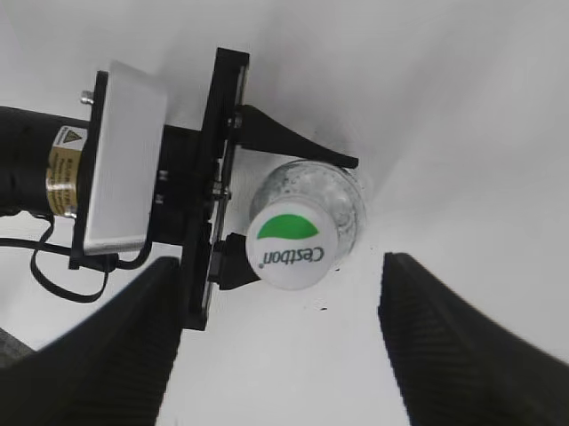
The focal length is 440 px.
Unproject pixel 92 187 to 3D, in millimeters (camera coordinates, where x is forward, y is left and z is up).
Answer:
(163, 72, 3)

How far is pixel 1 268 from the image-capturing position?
1.228ft

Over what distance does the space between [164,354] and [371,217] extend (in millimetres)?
233

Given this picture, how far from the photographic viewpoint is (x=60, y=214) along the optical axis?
240 mm

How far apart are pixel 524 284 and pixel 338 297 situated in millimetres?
129

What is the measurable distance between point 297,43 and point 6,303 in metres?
0.326

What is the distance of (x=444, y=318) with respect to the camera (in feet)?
0.278

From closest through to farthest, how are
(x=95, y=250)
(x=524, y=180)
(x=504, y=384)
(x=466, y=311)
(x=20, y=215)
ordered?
(x=504, y=384)
(x=466, y=311)
(x=95, y=250)
(x=524, y=180)
(x=20, y=215)

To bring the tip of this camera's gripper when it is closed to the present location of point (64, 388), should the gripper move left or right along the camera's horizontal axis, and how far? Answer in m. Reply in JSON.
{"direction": "left", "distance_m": 0.031}

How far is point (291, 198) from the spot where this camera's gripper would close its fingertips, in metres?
0.041

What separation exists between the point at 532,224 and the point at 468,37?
13.4cm

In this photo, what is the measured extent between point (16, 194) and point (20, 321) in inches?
8.04

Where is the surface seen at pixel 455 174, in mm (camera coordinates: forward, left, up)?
(306, -118, 16)

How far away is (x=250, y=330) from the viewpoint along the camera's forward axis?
340mm

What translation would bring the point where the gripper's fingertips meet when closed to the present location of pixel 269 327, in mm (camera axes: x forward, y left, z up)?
(216, 12, -76)

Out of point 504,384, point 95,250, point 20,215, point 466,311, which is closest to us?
point 504,384

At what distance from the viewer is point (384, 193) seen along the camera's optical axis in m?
0.315

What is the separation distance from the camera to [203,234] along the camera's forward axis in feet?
0.824

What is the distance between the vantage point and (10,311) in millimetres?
378

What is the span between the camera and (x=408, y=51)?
303mm

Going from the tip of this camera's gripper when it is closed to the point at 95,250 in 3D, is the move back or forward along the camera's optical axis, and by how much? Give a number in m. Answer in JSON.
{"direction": "forward", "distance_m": 0.047}

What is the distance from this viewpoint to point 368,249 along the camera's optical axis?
320 mm

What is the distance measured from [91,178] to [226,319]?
207 mm

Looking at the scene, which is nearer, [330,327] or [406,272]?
[406,272]

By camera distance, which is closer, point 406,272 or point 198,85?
point 406,272

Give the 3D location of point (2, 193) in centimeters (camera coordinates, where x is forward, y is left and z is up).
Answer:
(22.8, 14.7, 0.1)

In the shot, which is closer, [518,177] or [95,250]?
[95,250]
